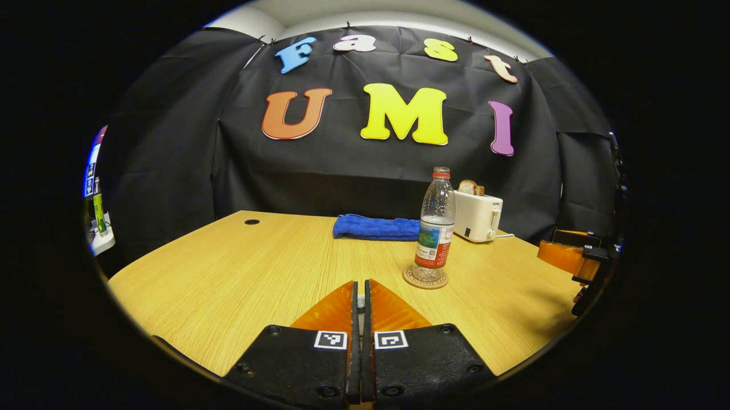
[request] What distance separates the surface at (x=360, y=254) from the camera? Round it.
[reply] 41 cm.
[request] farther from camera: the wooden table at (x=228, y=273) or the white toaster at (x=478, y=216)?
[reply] The white toaster.
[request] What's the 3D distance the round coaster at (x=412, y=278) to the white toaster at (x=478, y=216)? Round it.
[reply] 32 cm.
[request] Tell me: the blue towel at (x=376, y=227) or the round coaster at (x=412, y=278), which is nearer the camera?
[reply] The round coaster.
